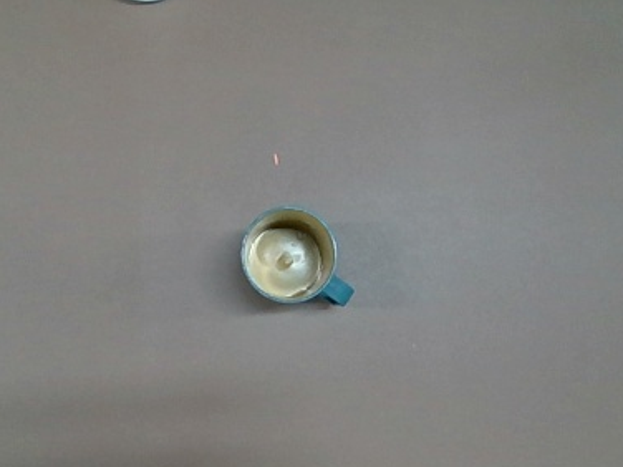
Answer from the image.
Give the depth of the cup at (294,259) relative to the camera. 637 millimetres.
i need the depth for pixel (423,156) 660 millimetres.
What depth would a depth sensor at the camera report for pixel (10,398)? 600 millimetres.
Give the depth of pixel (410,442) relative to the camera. 622 millimetres.
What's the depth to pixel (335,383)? 625 millimetres.
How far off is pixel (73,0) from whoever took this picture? 656 millimetres.
